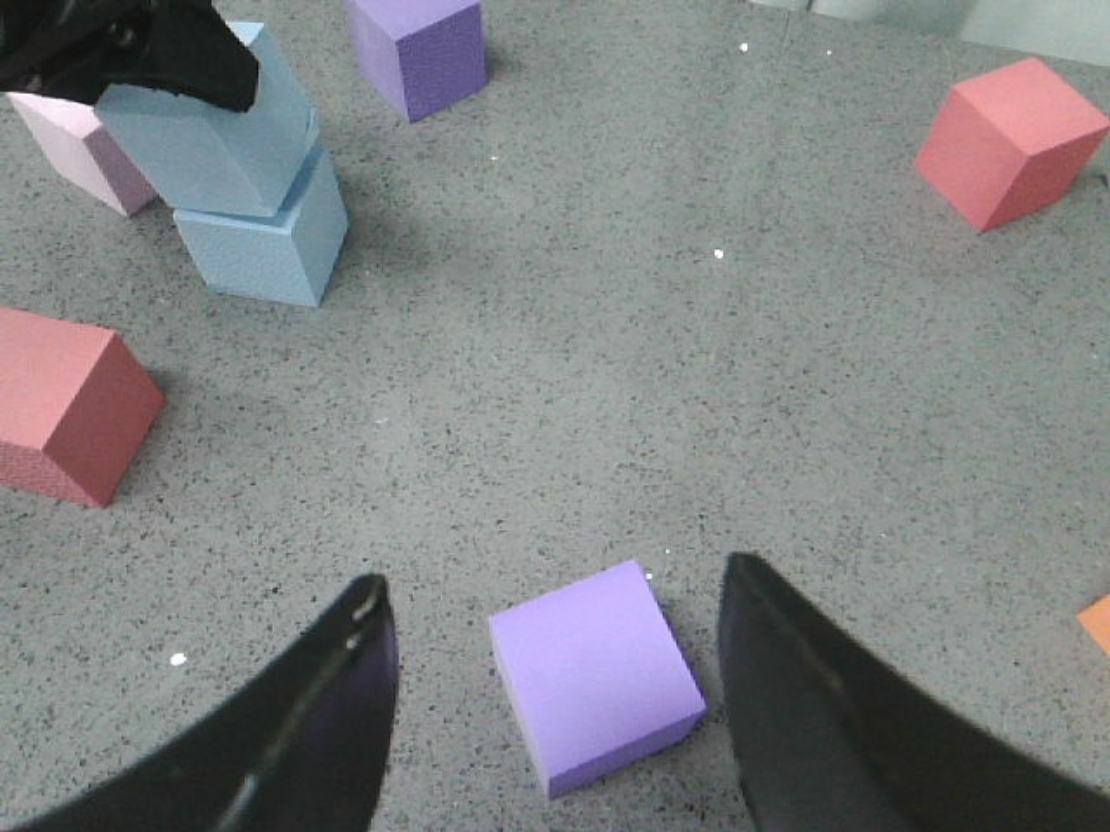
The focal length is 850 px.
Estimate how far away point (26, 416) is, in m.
0.36
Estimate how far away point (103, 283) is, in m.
0.47
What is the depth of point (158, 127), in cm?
36.1
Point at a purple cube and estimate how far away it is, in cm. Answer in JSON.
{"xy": [595, 675], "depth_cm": 30.7}
